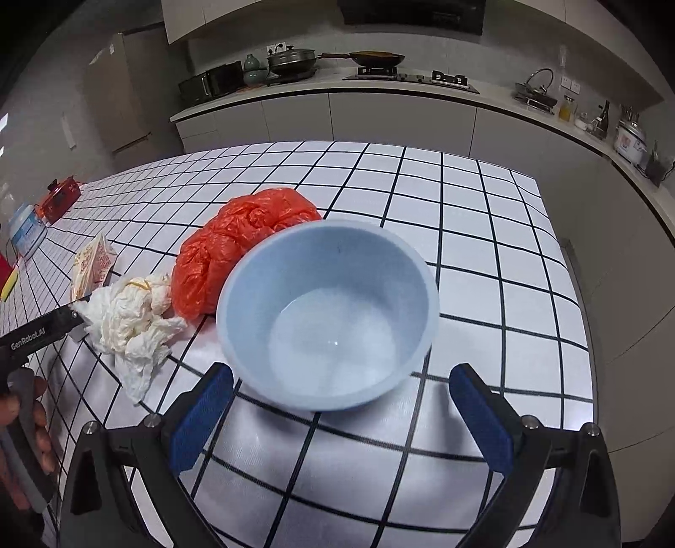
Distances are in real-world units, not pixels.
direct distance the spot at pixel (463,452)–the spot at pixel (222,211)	19.2 cm
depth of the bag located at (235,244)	13.3 cm
